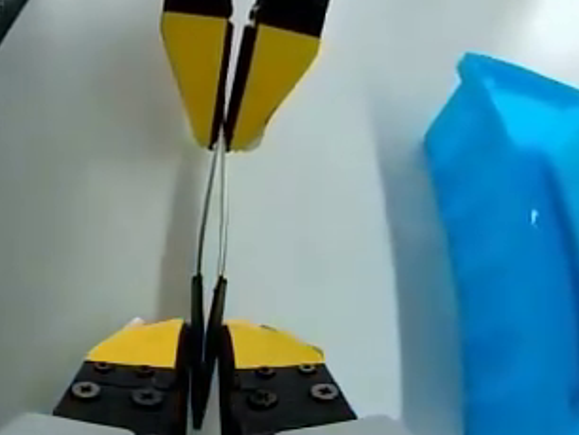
**Need depth of point (120,205) from the camera.**
That's 13.9 cm.

**distance from point (14,91) to the thin metal tweezers at (214,229)?**
Estimated: 11.4 cm.

**Which of point (307,91) or point (169,286) is the shorter distance from the camera?**
The nearer one is point (169,286).

**I need to know if the thin metal tweezers at (214,229) is closer than 30 cm to the camera.**
Yes.

